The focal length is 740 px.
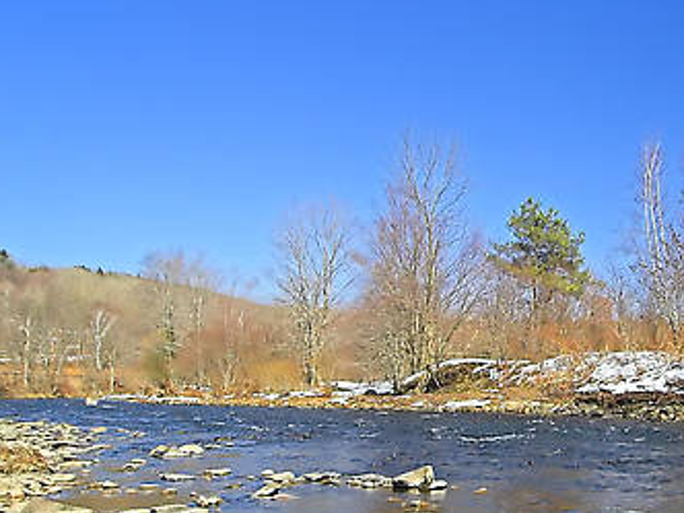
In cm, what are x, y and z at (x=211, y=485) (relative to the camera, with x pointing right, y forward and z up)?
(-184, 1121, -338)

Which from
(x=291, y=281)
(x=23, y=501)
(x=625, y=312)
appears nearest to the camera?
(x=23, y=501)

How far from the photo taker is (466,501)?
8770 millimetres

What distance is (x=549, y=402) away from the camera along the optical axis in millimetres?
26909

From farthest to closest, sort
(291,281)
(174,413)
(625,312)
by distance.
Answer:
(291,281), (625,312), (174,413)

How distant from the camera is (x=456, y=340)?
1654 inches

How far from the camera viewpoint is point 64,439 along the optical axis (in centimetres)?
1941

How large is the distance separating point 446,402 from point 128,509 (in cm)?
2259

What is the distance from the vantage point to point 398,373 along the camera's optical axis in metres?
38.7

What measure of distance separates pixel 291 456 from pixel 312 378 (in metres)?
32.6

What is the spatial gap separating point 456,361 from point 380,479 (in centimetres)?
2855

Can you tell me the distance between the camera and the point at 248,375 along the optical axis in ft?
167

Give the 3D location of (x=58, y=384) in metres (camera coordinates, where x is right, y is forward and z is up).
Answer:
(-21.21, 63.78, -10.48)

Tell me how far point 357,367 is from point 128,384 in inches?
797

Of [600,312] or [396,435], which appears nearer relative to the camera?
[396,435]

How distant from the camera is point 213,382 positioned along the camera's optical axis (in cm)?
5240

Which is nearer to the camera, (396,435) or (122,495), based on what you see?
(122,495)

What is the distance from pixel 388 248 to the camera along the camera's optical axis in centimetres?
3795

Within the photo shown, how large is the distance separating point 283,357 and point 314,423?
94.1 ft

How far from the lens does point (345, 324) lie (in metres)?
53.2

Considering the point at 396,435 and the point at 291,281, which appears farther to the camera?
the point at 291,281

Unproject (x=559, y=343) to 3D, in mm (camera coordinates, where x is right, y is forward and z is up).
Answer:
(11746, 38717, -4619)

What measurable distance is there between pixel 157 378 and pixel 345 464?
4744 centimetres
